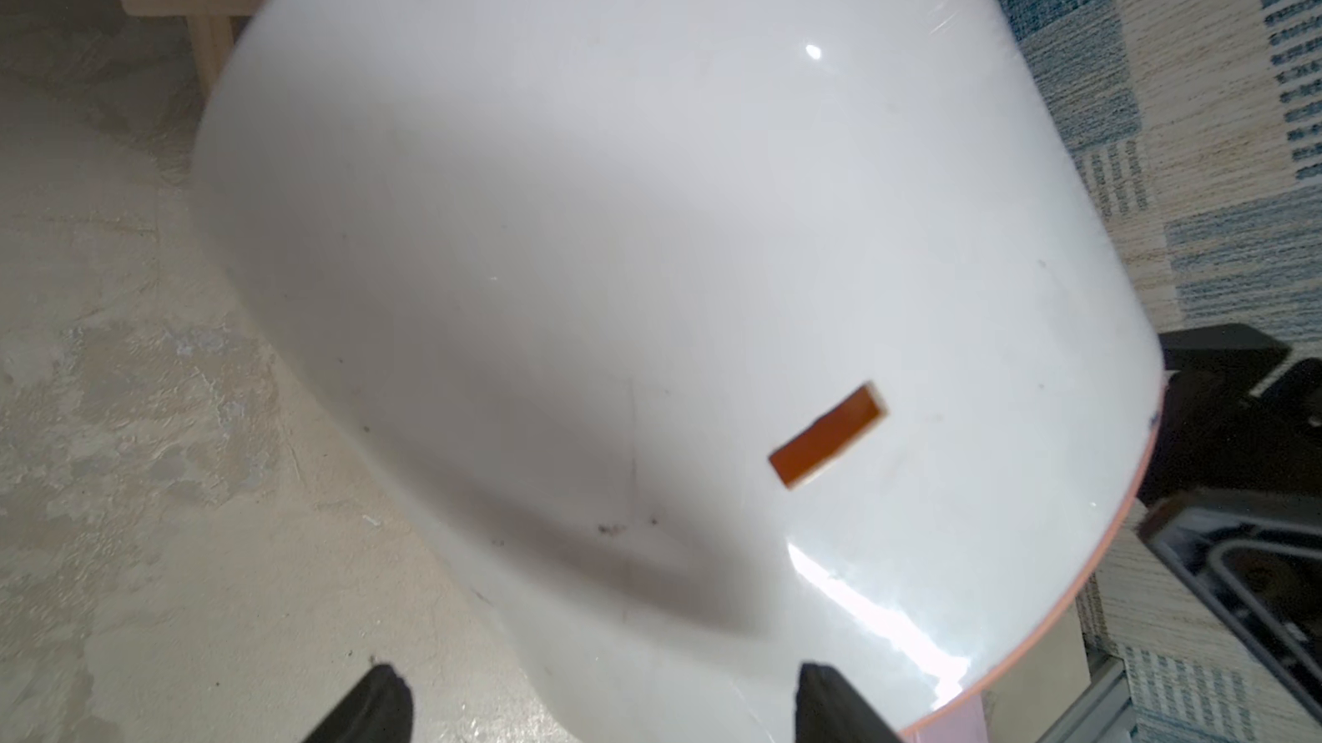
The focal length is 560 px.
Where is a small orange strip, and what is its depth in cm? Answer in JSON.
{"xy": [831, 434], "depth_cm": 10.0}
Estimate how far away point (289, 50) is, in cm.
9.1
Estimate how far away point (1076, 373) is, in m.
0.116
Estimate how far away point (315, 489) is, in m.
0.265
